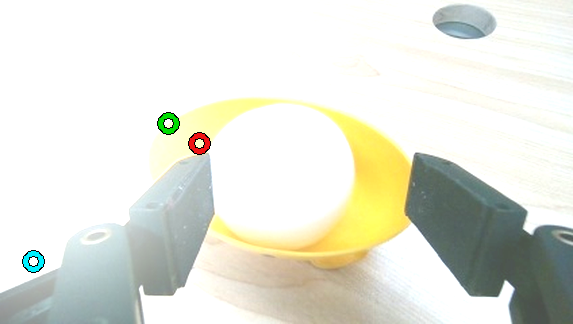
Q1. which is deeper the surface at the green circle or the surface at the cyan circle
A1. The surface at the cyan circle is the farther one.

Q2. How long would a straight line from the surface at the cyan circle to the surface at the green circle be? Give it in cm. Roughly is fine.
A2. My estimate is 13 centimetres.

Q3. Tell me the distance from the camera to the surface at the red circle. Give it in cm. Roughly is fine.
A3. That's 16 centimetres.

